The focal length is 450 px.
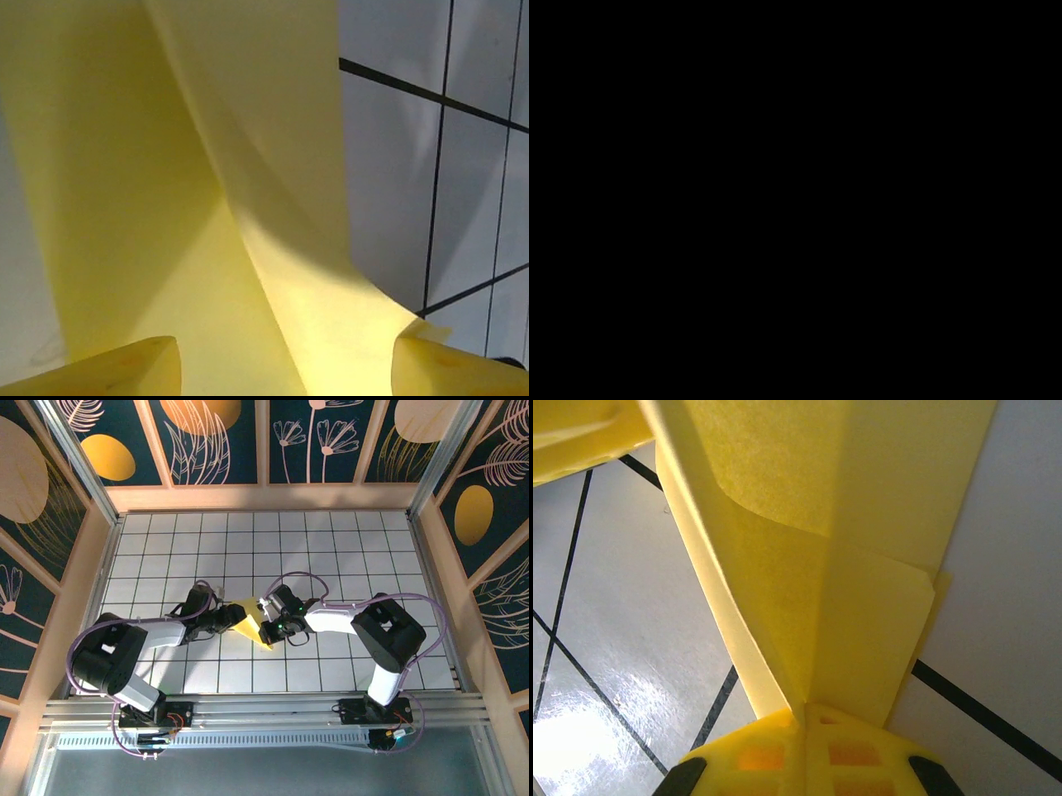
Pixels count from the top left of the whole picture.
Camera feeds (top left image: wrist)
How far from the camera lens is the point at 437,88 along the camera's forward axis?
19.7cm

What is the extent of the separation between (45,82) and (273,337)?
93mm

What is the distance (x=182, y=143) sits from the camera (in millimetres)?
106

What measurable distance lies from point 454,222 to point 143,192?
7.03 inches

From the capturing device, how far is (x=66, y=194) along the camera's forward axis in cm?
8.8

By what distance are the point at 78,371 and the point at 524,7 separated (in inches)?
12.41

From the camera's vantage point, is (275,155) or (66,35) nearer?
(66,35)

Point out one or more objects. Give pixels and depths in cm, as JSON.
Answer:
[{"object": "paper", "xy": [201, 203], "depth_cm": 11.1}]

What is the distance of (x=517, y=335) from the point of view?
1.109ft

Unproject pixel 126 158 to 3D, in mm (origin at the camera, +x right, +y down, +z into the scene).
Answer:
(-29, -8, 96)

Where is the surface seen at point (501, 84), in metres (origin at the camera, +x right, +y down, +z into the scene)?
(0.139, -0.067, 0.256)

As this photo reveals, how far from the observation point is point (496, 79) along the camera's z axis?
0.817 ft

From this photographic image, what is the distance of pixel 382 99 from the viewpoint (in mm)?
165

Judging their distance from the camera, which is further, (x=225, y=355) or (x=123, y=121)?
(x=225, y=355)

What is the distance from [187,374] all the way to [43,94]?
0.074 metres

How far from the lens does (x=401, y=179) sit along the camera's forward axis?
0.182 meters

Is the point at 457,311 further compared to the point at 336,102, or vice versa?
the point at 457,311

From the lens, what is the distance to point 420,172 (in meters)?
0.193
